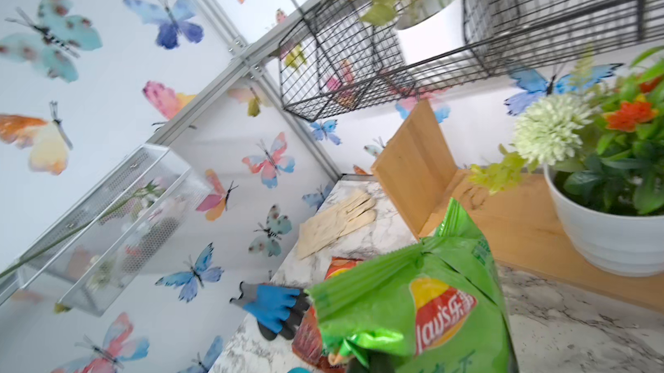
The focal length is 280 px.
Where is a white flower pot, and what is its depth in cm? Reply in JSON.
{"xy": [426, 39], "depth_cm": 27.7}
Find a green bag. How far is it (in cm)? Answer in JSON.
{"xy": [415, 305], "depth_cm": 9.2}
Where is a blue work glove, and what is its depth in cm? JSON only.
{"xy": [267, 301], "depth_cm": 65.1}
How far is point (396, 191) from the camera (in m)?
0.41
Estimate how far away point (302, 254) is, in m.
0.72
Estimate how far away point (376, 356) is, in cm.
8.1
